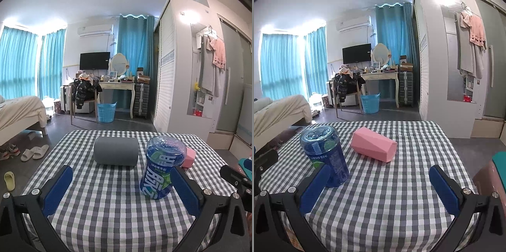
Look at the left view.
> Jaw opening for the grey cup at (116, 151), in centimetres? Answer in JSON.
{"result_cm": 6.8}
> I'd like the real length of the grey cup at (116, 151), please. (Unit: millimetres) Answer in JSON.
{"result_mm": 102}
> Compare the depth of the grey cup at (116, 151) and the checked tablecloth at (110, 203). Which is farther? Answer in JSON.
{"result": "grey cup"}
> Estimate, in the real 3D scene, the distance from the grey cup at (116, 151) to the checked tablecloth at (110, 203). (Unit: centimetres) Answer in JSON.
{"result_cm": 11.4}
